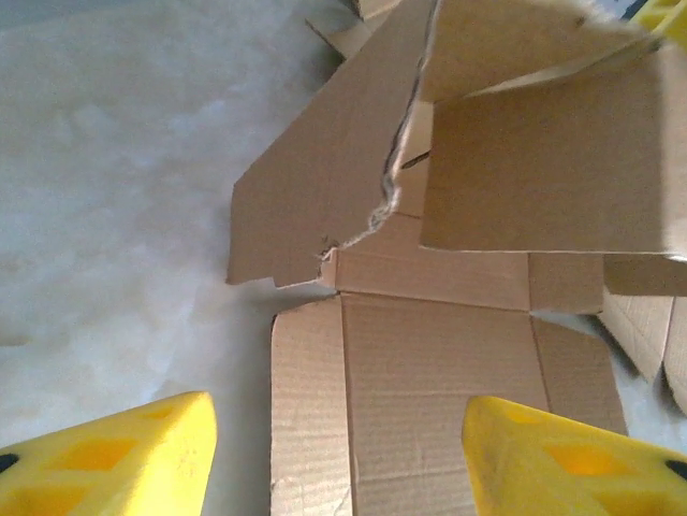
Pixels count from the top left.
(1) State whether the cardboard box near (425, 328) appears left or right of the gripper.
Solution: right
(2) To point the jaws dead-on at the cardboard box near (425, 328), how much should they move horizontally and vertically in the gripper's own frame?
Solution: right: 4.8 centimetres, then down: 6.4 centimetres
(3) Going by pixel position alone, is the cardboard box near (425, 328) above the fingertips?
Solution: yes
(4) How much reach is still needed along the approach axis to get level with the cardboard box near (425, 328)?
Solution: 12.6 centimetres
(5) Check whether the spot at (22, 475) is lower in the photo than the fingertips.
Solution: yes
